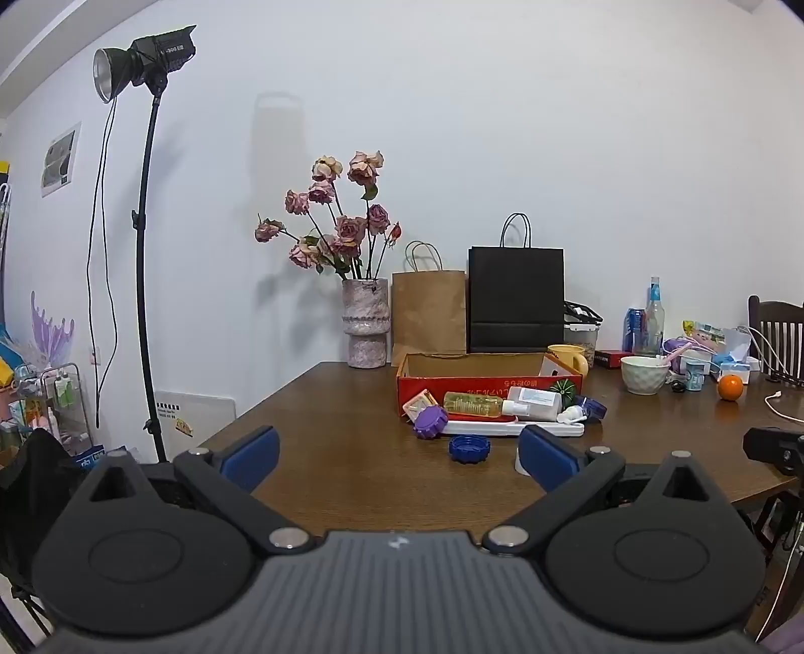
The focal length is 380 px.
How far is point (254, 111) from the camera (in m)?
1.062
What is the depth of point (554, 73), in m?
0.929
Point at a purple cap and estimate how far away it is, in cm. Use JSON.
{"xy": [428, 425], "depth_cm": 52.9}
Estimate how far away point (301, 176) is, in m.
1.076
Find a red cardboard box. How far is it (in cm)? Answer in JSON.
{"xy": [436, 366], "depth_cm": 84.5}
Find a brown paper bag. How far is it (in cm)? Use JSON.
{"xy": [428, 301], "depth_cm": 102.0}
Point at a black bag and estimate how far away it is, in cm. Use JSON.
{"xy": [515, 307], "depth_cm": 94.2}
